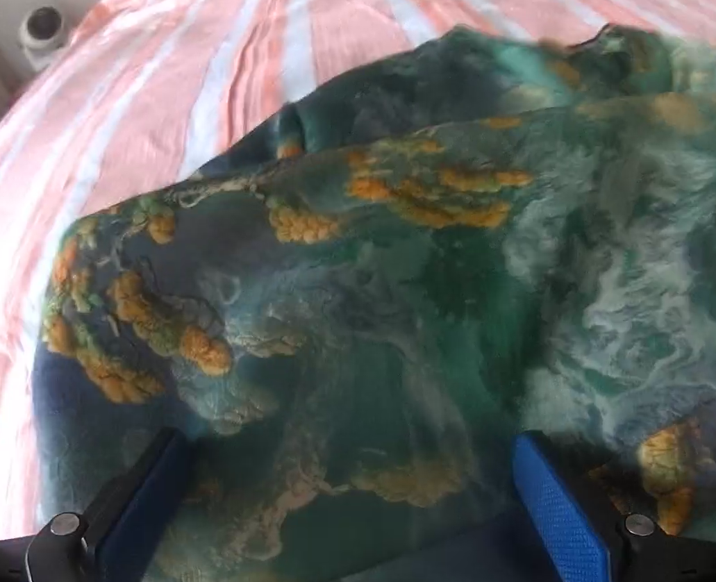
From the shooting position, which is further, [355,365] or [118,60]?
[118,60]

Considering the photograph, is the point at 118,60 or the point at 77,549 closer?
the point at 77,549

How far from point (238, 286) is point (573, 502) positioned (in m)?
0.103

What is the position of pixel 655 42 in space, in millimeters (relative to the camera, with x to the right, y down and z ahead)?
(206, -177, 207)

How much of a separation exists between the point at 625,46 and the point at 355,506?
1.035 feet

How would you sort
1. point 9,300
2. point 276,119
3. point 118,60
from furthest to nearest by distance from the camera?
point 118,60
point 9,300
point 276,119

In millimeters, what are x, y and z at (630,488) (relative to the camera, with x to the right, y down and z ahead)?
(71, 50, 86)

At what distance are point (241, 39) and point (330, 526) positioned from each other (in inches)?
18.47

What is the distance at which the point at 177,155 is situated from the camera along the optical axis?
0.882 feet

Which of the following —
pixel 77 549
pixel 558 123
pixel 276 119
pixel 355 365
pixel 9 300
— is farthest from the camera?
pixel 9 300

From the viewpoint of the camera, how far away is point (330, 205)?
12.8 cm

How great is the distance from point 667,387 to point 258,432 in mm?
109

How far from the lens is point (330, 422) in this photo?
0.338 feet

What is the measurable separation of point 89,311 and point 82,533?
8.1 cm

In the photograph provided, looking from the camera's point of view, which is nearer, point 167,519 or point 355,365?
point 167,519

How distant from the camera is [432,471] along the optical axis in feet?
0.315

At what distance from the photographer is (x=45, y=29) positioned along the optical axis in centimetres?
118.7

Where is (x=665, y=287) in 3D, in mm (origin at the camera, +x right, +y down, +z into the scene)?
(86, -3, 98)

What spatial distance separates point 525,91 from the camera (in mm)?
185

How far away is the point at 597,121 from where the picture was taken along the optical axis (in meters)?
0.130

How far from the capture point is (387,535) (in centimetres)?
9.0

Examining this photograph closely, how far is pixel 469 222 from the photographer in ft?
0.400
